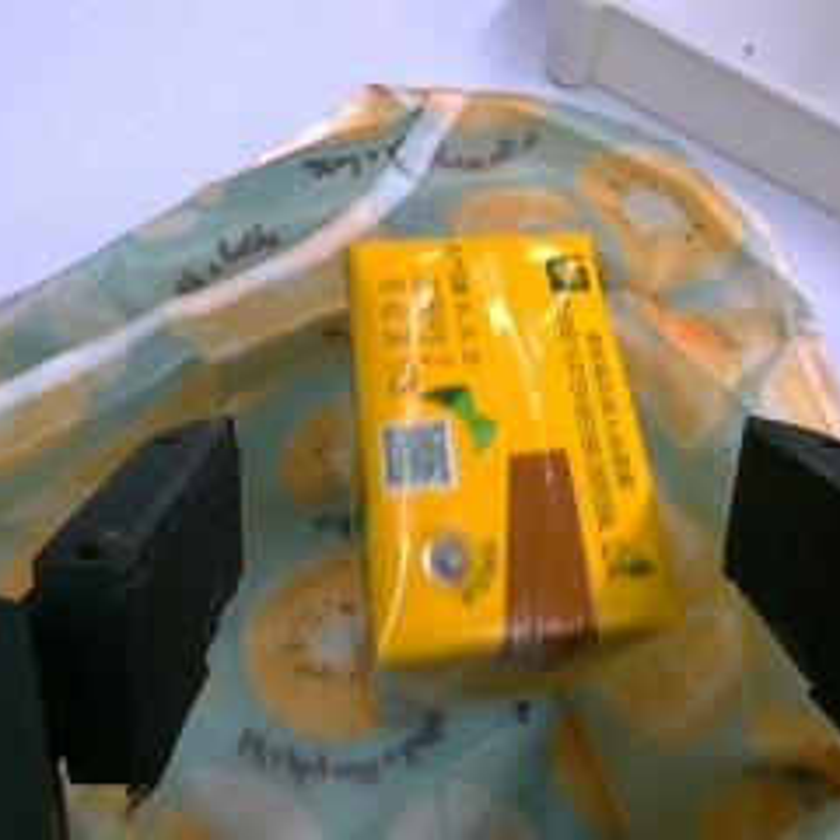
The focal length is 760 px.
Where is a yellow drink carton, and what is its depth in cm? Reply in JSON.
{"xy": [491, 456], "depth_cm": 10.3}
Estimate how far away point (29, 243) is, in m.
0.240
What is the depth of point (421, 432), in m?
0.103
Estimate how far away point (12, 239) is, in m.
0.241
